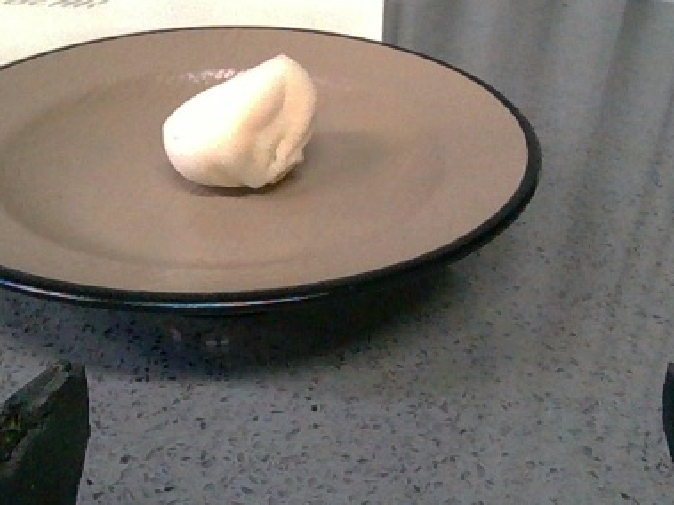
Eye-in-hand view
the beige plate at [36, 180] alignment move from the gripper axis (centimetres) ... left: 10.6, then down: 4.6
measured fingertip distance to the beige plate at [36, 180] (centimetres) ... 19.4
